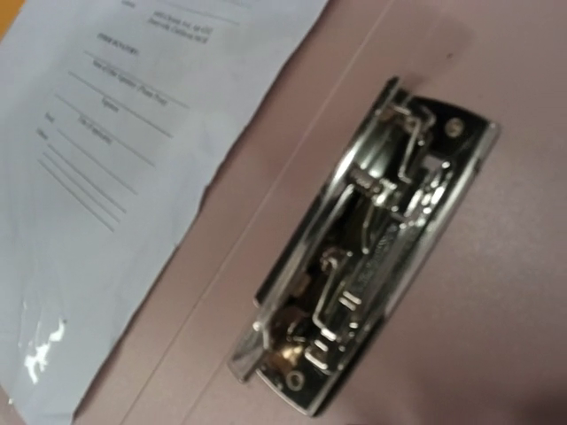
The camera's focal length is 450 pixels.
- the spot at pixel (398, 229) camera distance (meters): 0.12
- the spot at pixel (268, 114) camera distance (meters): 0.16
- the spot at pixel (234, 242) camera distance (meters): 0.15
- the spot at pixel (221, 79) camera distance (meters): 0.17
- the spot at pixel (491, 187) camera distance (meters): 0.12
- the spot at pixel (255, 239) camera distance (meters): 0.15
